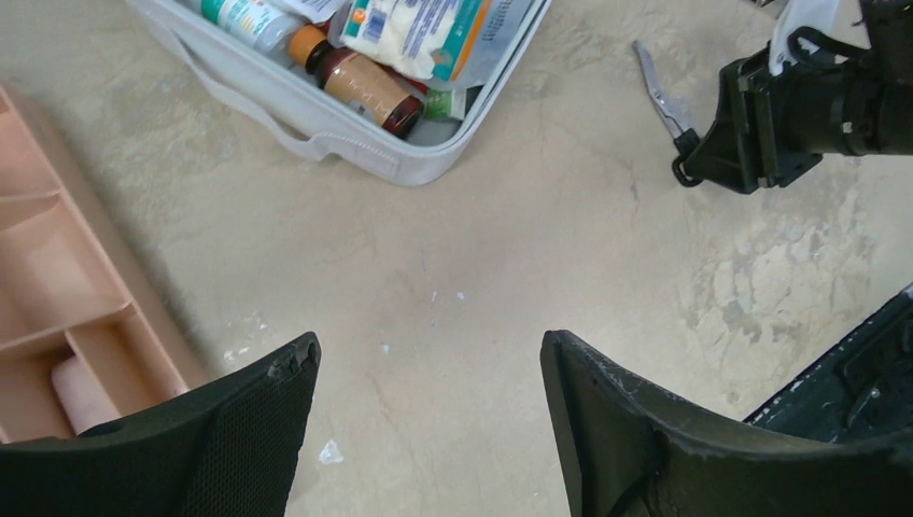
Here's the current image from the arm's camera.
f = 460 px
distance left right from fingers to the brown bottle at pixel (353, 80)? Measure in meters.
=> Maybe 0.068 m to the left.
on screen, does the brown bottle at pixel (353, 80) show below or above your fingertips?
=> In the 2D image, the brown bottle at pixel (353, 80) is above the fingertips.
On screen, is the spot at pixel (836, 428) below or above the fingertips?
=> The spot at pixel (836, 428) appears below the fingertips in the camera image.
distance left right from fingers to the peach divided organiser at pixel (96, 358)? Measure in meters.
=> Maybe 0.203 m to the left.
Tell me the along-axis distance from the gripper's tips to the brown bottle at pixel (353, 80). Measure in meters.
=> The brown bottle at pixel (353, 80) is 0.225 m ahead.
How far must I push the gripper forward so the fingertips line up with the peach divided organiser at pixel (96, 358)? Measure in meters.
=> 0.056 m forward.
